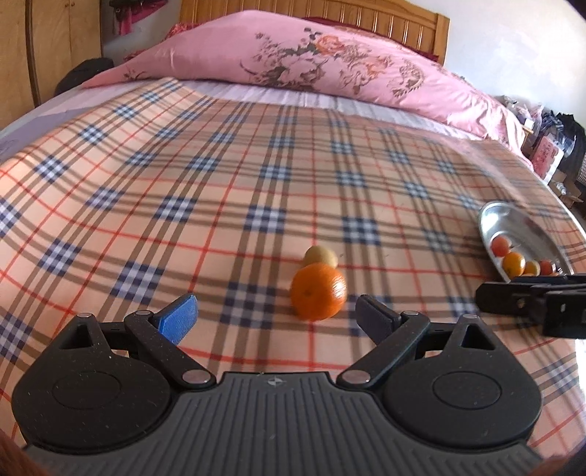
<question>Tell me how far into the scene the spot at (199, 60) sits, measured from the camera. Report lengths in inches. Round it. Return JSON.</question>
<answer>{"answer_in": 26}</answer>
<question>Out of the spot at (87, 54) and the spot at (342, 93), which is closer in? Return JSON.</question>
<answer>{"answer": "spot at (342, 93)"}</answer>
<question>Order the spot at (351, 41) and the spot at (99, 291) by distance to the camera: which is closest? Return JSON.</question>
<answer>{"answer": "spot at (99, 291)"}</answer>
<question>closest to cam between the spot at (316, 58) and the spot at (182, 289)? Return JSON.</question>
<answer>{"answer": "spot at (182, 289)"}</answer>
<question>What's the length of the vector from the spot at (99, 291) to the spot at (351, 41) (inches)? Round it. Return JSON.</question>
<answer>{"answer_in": 37}</answer>
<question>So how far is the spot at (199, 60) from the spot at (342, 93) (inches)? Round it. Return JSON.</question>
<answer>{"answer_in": 17}</answer>
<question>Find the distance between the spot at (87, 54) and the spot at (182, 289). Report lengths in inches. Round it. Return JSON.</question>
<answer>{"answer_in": 91}</answer>
